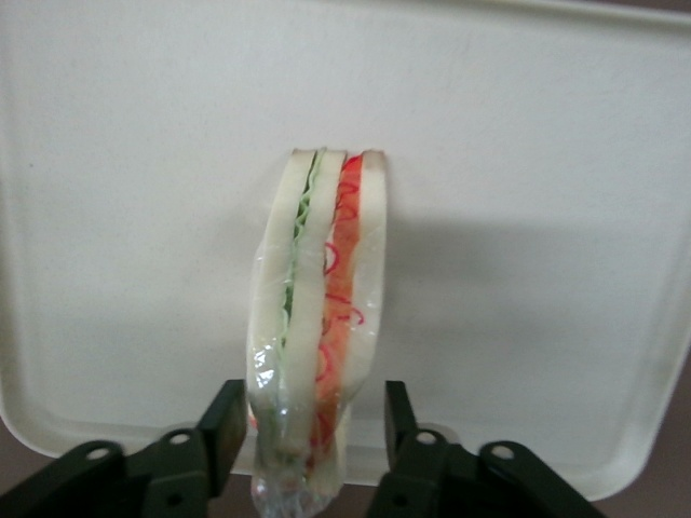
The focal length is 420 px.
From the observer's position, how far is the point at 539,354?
23.7 centimetres

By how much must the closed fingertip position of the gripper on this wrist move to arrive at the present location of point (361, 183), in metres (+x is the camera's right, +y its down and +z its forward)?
(0.017, -0.086, 0.012)

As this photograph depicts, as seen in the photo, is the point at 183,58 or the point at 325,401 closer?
the point at 325,401

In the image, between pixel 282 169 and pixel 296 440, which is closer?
pixel 296 440

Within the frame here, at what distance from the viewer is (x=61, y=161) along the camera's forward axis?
207 mm

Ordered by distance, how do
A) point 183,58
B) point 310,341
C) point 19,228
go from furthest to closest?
point 19,228, point 183,58, point 310,341

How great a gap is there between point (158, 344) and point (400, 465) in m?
0.181

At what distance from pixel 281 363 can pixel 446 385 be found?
136 millimetres

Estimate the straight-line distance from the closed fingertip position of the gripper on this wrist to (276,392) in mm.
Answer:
28

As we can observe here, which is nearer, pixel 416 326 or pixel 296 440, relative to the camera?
pixel 296 440

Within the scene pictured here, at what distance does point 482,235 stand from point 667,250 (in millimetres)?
100

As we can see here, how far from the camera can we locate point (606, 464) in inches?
10.19

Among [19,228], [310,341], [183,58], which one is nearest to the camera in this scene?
[310,341]

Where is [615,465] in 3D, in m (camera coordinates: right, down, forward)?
(0.166, 0.125, 0.258)

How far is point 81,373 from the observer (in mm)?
241

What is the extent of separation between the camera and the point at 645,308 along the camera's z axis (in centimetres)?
22.9

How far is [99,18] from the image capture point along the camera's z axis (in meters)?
0.189

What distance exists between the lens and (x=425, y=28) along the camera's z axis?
0.190 m

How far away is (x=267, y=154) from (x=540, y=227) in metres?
0.144

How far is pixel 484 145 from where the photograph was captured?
0.205 meters

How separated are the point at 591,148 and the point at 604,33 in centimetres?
5.1

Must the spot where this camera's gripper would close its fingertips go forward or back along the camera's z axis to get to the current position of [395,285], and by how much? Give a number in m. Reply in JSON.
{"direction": "forward", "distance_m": 0.062}

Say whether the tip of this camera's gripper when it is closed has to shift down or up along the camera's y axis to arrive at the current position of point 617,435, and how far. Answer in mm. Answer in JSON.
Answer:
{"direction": "down", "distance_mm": 51}

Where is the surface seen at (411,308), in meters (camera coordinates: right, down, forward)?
(0.035, 0.024, 0.229)

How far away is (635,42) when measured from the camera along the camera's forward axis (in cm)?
19.2

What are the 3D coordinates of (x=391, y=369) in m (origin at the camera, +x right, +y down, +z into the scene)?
(0.025, 0.060, 0.240)

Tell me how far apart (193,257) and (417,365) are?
13.7 cm
